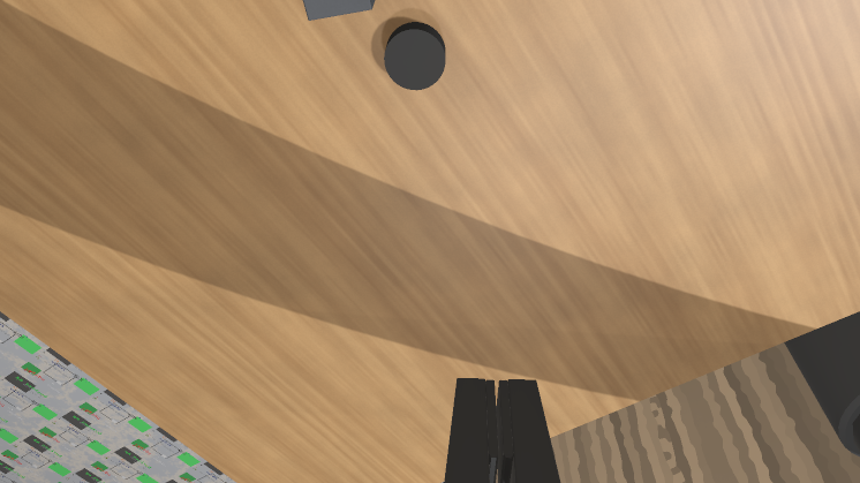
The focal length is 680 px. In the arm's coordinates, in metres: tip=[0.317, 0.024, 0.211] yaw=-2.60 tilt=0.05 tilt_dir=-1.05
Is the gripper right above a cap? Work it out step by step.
Cap: pixel (415, 55)
Spot straight below the gripper: (471, 31)
Offset right in the image ≈ -0.024 m
Offset up in the image ≈ -0.008 m
Image right, in the arm's axes = (cos(yaw), sin(yaw)) = (cos(-2.60), sin(-2.60)) = (-0.857, -0.516)
Image up, in the arm's axes = (-sin(yaw), cos(yaw)) = (0.516, -0.857)
Move = offset right · image right + offset up · image up = -0.024 · (-0.857, -0.516) + (-0.008) · (0.516, -0.857) = (0.016, 0.019) m
Goal = tip + move = (0.317, 0.024) + (0.016, 0.019) = (0.333, 0.043) m
Distance to move = √(0.016² + 0.019²) = 0.025 m
Lined up (within 0.02 m)? 0.025 ≥ 0.02, so no
